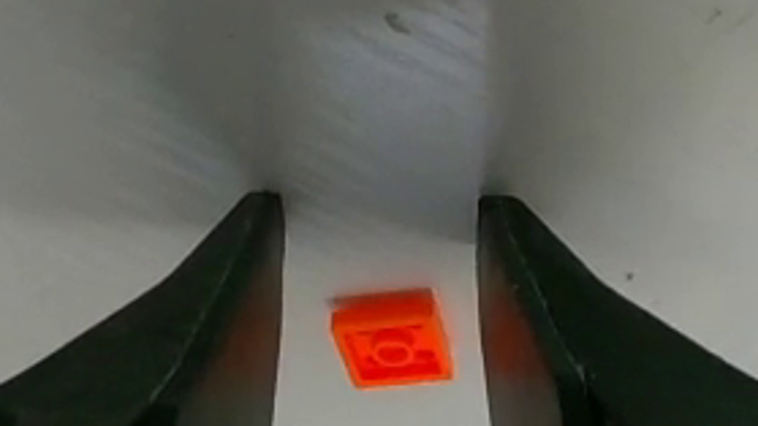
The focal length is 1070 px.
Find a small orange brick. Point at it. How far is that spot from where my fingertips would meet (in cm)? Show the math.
Where the fingertips would meet: at (377, 217), depth ≈ 14.9 cm
Small orange brick: at (392, 340), depth ≈ 16.1 cm
Ahead = object depth - fingertip depth = 16.1 - 14.9 = 1.2 cm
Right of the fingertips ≈ 0.2 cm
Down from the fingertips ≈ 2.0 cm
Total distance = √(ahead² + right² + down²) = √(1.2² + 0.2² + 2.0²) = 2.3 cm
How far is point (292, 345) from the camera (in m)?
0.168
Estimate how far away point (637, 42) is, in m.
0.128
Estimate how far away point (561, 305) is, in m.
0.101
